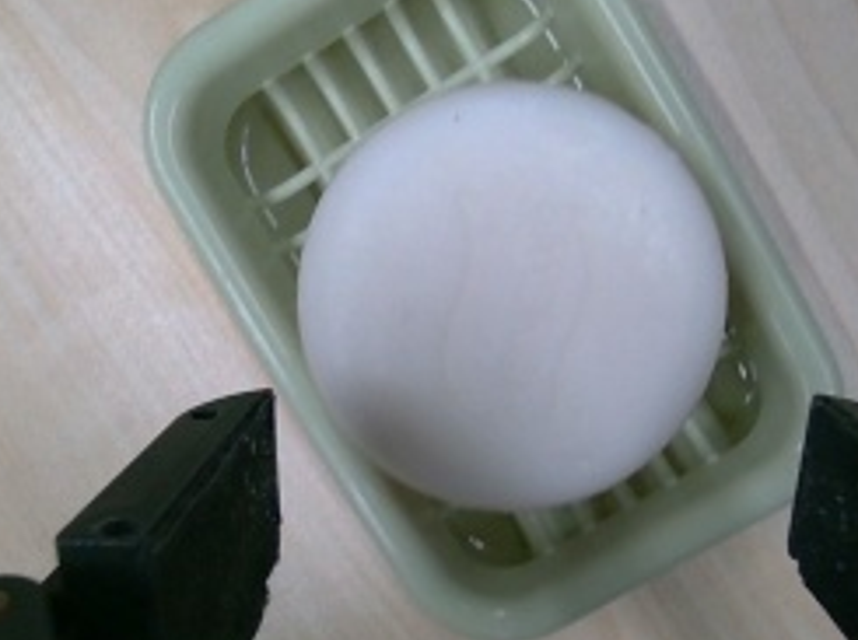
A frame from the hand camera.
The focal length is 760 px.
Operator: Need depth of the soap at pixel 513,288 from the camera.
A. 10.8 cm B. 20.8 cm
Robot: A
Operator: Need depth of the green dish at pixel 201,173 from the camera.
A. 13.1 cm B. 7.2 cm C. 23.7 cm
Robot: A
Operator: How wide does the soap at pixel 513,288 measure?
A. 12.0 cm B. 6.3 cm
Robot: B
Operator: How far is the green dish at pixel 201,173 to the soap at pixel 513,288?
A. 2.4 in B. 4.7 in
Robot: A
